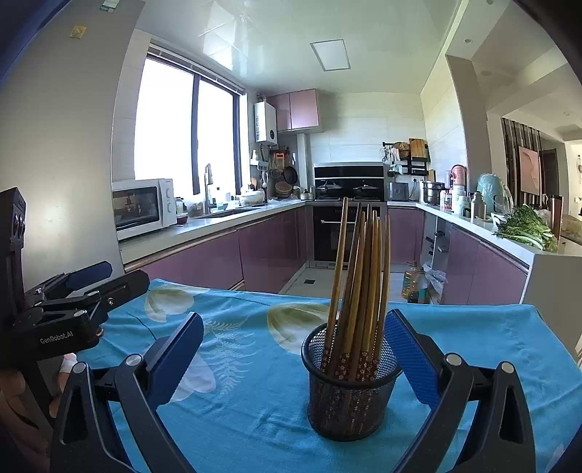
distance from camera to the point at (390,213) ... 214.2cm
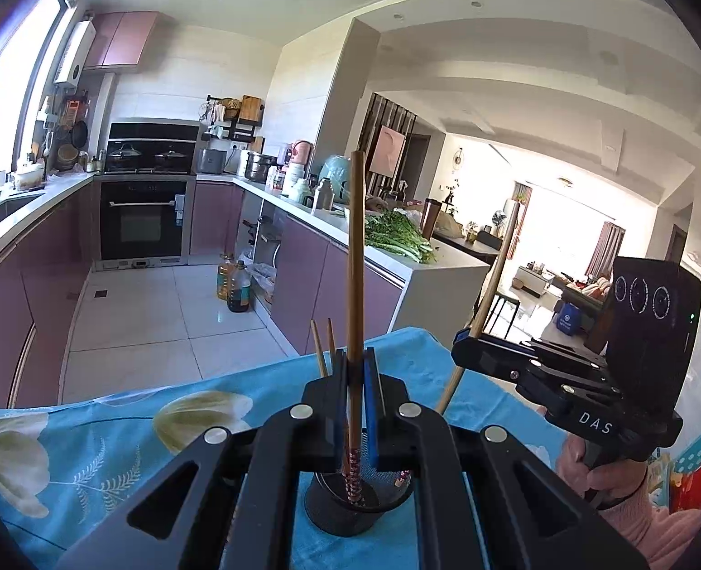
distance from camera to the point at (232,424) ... 28.4cm
